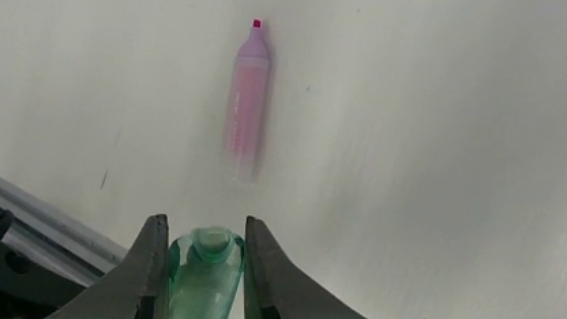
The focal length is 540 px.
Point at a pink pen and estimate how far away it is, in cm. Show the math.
Position in the image: (247, 97)
Endpoints: (236, 179), (258, 19)
Size in pixels = √((258 − 236)² + (179 − 19)²) = 162 px
Actual size ≈ 10.4 cm
Distance from the camera = focal length × actual size ÷ size in pixels = 540 × 10.4 ÷ 162 = 34.7 cm
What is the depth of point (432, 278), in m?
0.278
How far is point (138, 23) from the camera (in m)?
0.404
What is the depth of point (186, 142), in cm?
37.2
